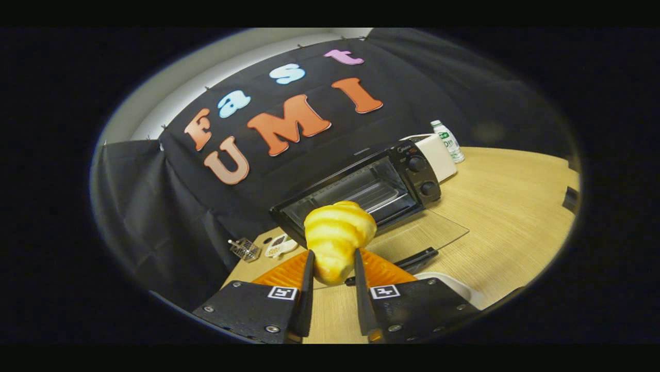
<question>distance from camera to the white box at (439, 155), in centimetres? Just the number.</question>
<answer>40.8</answer>
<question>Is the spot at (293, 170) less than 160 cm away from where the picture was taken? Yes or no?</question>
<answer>yes</answer>
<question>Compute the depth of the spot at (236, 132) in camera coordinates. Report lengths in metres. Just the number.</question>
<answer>0.804</answer>
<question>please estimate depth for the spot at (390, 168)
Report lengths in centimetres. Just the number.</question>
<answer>35.3</answer>
